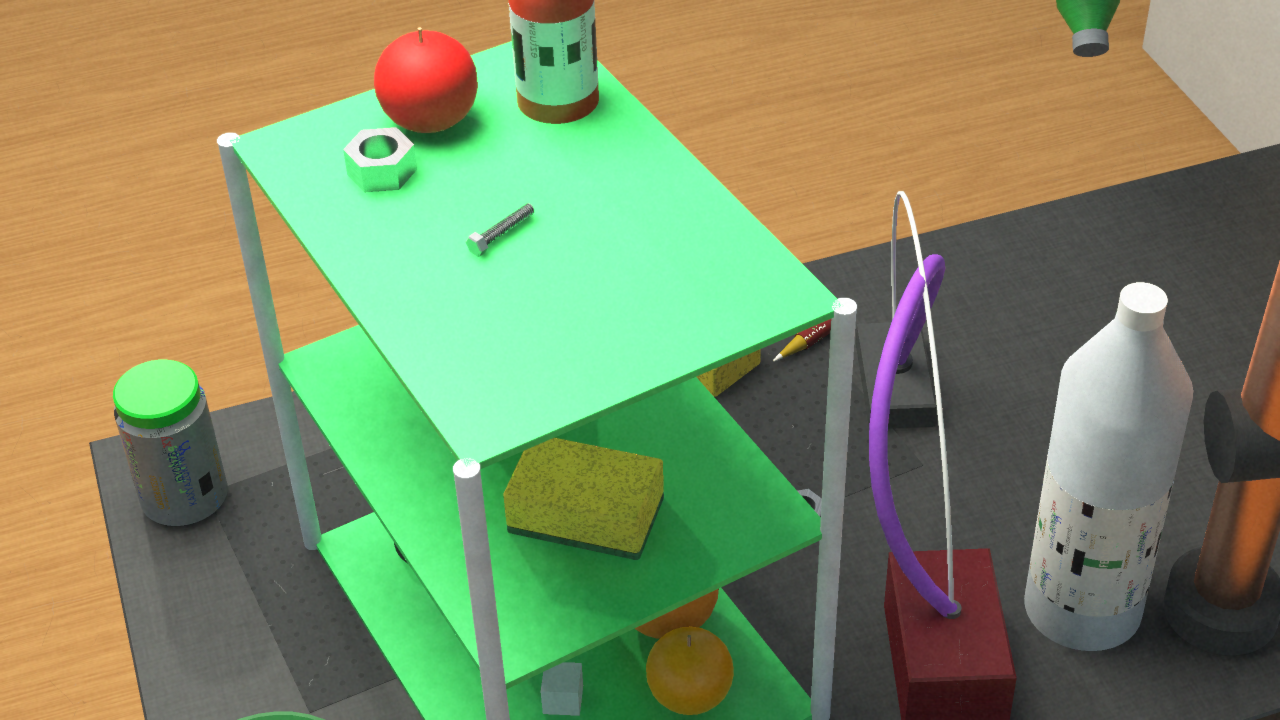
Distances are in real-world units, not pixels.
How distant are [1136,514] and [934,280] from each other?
24.5cm

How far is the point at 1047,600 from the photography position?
1.461 m

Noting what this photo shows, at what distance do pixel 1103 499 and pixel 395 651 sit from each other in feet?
1.732

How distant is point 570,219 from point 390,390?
246 millimetres

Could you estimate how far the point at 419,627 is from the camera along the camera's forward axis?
149.8 centimetres

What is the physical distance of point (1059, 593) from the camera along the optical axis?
1.445 m

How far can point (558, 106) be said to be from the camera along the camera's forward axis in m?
1.290

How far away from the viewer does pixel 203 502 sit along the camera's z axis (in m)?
1.573

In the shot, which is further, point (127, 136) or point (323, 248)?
point (127, 136)

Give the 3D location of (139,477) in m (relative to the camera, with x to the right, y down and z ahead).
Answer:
(-0.390, 0.092, 1.551)

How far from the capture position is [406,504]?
1.324m

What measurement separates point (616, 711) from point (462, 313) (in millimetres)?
399

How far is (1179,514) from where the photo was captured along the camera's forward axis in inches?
61.75

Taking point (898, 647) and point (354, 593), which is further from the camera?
point (354, 593)

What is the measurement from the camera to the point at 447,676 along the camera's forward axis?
1.464 metres

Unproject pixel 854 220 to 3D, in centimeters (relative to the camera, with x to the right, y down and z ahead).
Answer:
(32.7, -21.2, 303.0)

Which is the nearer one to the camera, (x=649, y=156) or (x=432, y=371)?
(x=432, y=371)
